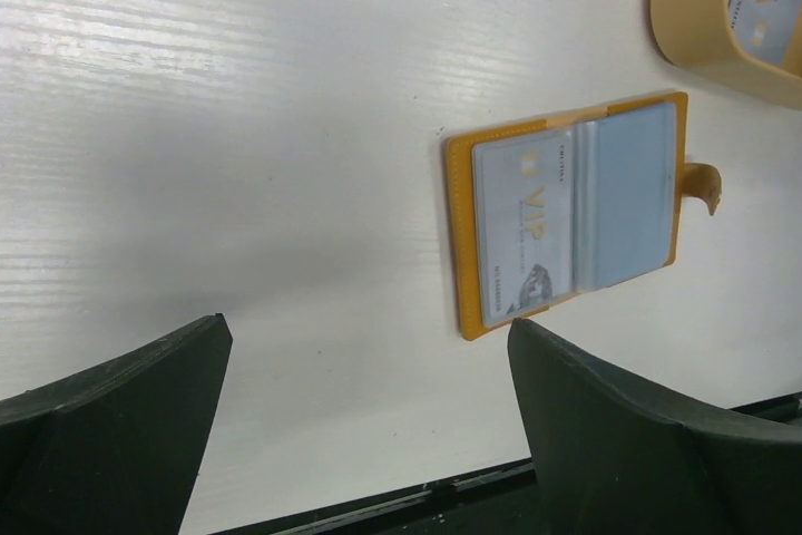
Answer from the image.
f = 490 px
Q: If the card holder at (x=567, y=183) were dragged vertically to the bottom of the photo, would the bottom-left quarter contain it?
A: no
Q: After a pan to centre the card holder at (x=567, y=183) that goes twice as far as needed, on which side of centre does the card holder at (x=567, y=183) end up, left or right?
A: left
